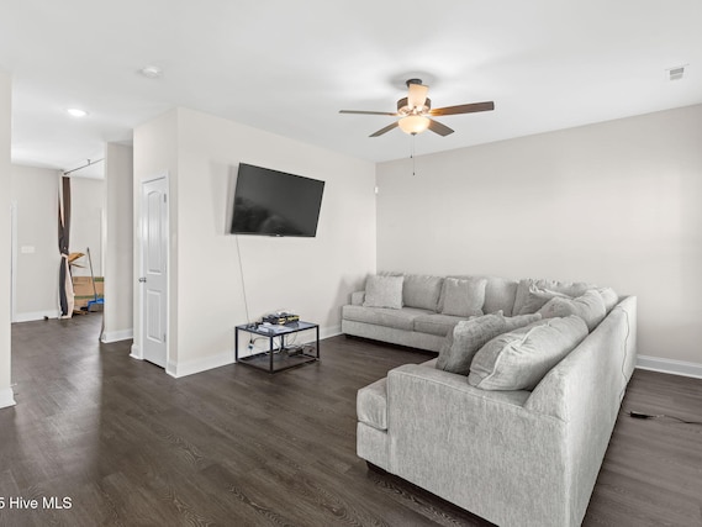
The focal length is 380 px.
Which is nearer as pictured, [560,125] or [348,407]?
[348,407]

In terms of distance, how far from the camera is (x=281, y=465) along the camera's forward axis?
7.35 ft

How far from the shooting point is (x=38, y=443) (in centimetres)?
250

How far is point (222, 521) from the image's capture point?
70.3 inches

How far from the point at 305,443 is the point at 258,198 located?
2.81 m

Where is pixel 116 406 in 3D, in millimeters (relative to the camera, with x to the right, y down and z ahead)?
(-1912, 1168, 3087)

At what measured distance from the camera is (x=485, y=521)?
1736mm

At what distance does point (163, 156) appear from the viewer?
4045 mm

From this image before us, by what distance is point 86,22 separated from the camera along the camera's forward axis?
7.92ft

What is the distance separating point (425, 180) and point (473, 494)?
470 cm

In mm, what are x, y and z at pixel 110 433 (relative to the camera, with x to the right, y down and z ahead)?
(-1671, 1184, 2630)

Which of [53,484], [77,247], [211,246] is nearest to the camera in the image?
[53,484]

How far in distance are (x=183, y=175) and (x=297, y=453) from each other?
2922 millimetres

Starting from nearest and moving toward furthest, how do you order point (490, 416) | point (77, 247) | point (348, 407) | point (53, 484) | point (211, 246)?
point (490, 416), point (53, 484), point (348, 407), point (211, 246), point (77, 247)

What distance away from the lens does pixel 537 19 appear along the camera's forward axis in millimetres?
2371

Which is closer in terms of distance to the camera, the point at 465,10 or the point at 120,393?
the point at 465,10

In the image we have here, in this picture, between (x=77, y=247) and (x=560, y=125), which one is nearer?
(x=560, y=125)

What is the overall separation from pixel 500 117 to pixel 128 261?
16.8 ft

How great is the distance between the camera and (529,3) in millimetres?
2218

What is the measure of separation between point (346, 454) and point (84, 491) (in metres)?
1.42

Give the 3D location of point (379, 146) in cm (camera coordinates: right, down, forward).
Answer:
(40, -164, 527)

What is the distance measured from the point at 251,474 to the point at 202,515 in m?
0.36

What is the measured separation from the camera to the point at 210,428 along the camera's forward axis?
2716mm
